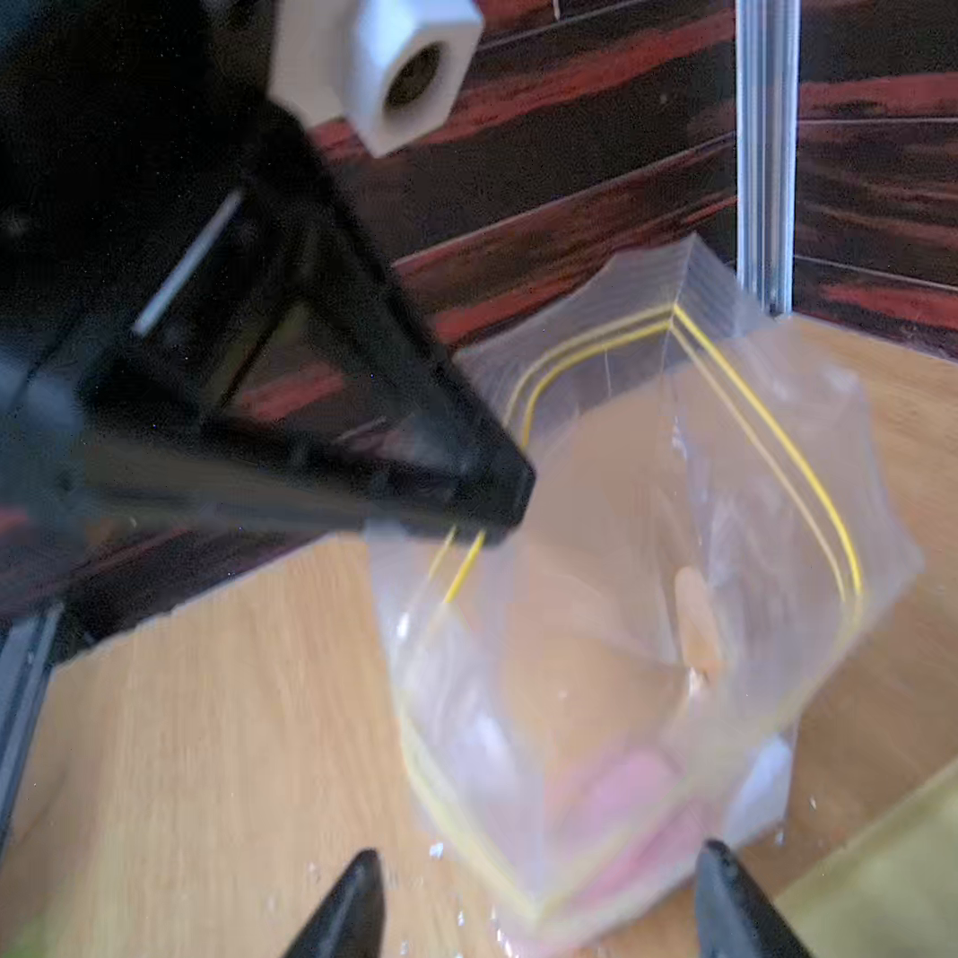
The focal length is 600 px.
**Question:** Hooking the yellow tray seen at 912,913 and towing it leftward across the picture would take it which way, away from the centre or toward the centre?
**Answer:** Toward the centre.

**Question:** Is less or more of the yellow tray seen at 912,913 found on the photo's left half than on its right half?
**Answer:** Less.

